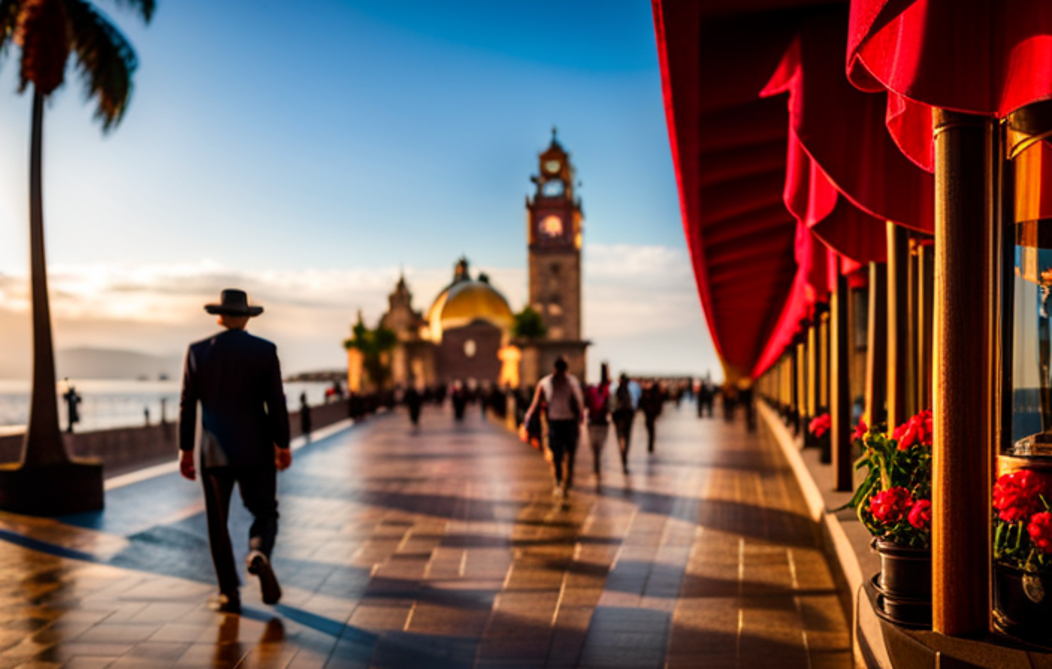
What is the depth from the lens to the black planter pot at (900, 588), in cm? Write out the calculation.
Edge pixels: (903, 546), (903, 624)
Real size across the line of sight: about 26.6 cm
Size in pixels = 624 - 546 = 78 px
Focal length: about 1120 px
Distance from the camera = focal length * real size / size in pixels = 1120 * 26.6 / 78 = 381.9 cm
